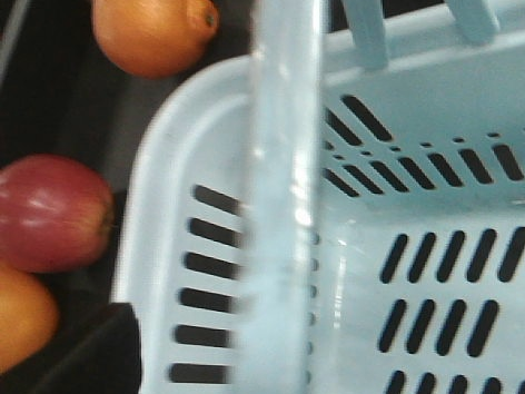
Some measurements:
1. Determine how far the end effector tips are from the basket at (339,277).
about 22.4 cm
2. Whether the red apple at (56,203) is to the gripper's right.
nope
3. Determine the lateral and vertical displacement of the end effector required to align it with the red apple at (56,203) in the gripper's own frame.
20.9 cm left, then 8.2 cm down
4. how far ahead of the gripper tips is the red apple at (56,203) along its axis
about 28.2 cm
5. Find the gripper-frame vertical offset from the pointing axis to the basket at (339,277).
10.0 cm down
